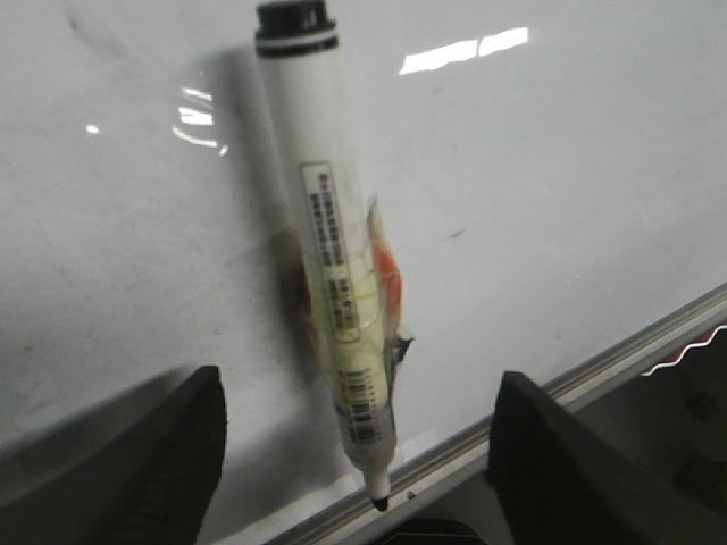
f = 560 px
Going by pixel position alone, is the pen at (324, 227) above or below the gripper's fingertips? Above.
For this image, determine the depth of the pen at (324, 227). 118 millimeters.
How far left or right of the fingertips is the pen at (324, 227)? Left by 8 millimeters.
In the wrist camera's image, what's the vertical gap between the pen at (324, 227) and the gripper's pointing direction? Up by 35 millimeters.
